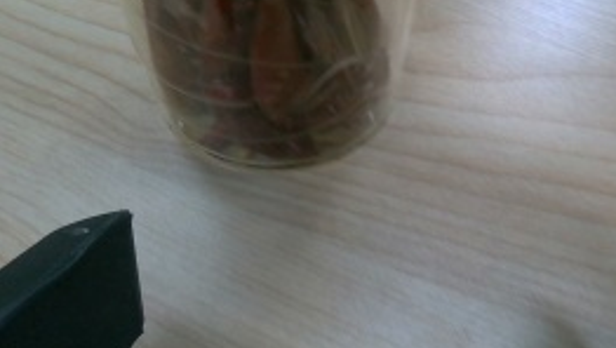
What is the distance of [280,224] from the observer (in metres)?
0.117

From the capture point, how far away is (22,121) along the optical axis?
0.440 feet

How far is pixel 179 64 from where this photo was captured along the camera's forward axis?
105mm

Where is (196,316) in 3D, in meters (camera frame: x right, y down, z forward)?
(-0.023, 0.029, 0.105)

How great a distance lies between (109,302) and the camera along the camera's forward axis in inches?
3.03

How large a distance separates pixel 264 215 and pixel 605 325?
77 millimetres

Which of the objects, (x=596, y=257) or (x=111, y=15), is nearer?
(x=596, y=257)

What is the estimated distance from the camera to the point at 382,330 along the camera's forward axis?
4.03 inches

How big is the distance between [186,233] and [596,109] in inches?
4.39

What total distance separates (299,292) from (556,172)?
0.230ft

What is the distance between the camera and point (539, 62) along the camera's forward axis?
145 mm

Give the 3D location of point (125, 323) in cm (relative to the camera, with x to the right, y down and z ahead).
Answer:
(-2.9, 2.4, 8.5)

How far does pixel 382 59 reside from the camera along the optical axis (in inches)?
4.37

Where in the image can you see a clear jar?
(271, 27)

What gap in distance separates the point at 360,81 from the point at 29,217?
8.0 centimetres

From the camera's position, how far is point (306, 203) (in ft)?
0.393

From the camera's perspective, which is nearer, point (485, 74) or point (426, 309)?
point (426, 309)

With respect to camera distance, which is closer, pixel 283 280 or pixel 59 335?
pixel 59 335
